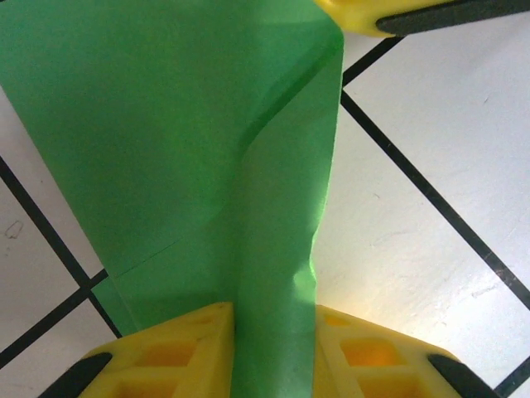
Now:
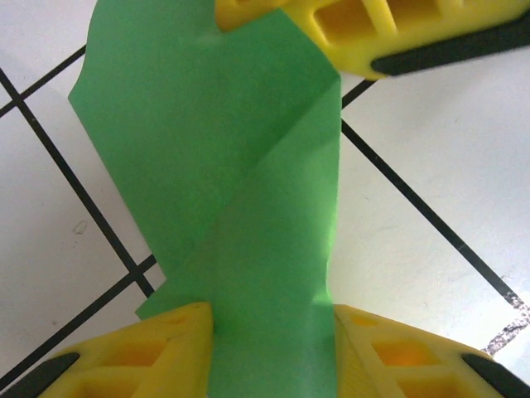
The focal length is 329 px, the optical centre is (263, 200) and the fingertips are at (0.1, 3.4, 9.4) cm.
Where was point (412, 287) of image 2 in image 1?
[429, 304]
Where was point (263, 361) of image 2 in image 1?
out of view
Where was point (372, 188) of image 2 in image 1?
[383, 183]
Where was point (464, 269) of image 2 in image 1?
[489, 282]
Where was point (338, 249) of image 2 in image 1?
[343, 258]
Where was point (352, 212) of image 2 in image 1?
[359, 213]
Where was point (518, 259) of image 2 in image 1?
out of view
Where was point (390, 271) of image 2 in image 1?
[403, 285]
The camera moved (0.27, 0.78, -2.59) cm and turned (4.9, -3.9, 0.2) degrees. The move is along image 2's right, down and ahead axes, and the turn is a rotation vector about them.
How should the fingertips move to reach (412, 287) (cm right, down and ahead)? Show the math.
In image 1: (429, 304)
Lens distortion: small
Corrected for the turn = (429, 304) rotated by (-4.9, 3.9, -0.2) degrees = (465, 340)
Shift in x = 465 - 412 = 53 px
Pixels from centre = 465 - 263 = 202 px
Depth = (focal length · move right - pixels from centre · move ahead) / shift = (329 · 0.27 - 202 · (-2.59)) / 53 = (88.83 - (-523.18)) / 53 = 612.01 / 53 = 11.5 cm
Right of the camera = (x - centre x) · depth / focal length = (412 - 263) · 11.5 / 329 = 5.2 cm
Down from the camera = (y - centre y) · depth / focal length = (287 - 200) · 11.5 / 329 = 3.0 cm
From the fingertips = (right, down, depth) - fingertips = (5.2, 3.0, 11.5) - (0.1, 3.4, 9.4) = (5.1, -0.4, 2.1) cm
Would closing now pinch that exact spot? no
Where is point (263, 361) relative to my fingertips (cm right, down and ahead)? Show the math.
In image 1: out of view, so can't triangulate
Depth by eye ≈ 9.8 cm
Right of the camera = (x - centre x) · depth / focal length = (263 - 263) · 9.8 / 329 = 0.0 cm
Down from the camera = (y - centre y) · depth / focal length = (361 - 200) · 9.8 / 329 = 4.8 cm
From the fingertips = (right, down, depth) - fingertips = (0.0, 4.8, 9.8) - (0.1, 3.4, 9.4) = (-0.1, 1.4, 0.4) cm
Would closing now pinch that exact spot? maybe
